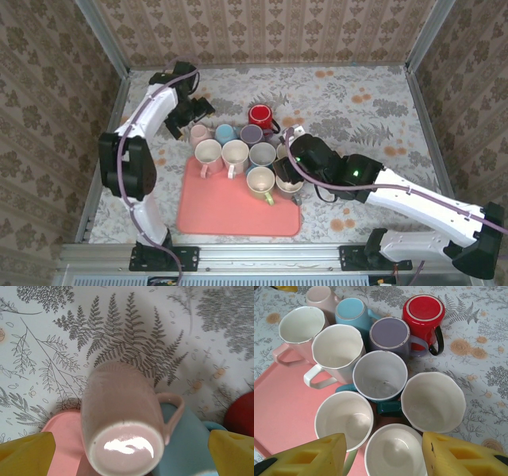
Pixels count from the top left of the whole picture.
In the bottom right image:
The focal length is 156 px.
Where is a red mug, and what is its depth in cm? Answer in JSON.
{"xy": [423, 313], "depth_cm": 29.4}
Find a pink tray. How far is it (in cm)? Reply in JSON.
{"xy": [277, 420], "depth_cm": 31.9}
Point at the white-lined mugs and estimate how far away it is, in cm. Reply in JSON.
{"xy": [380, 375], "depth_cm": 29.9}
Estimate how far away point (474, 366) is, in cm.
33.7
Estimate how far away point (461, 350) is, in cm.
35.4
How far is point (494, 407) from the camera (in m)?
0.303
